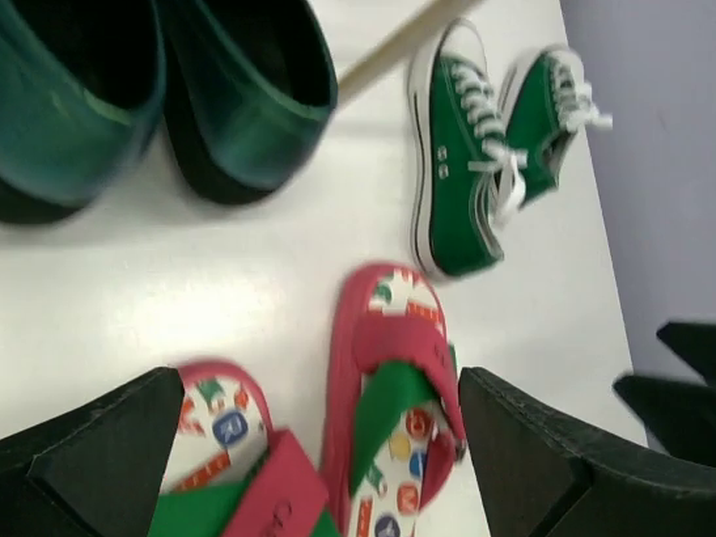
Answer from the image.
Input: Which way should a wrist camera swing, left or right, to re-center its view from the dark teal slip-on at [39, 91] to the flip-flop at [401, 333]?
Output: Right
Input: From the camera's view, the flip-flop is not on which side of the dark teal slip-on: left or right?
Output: Left
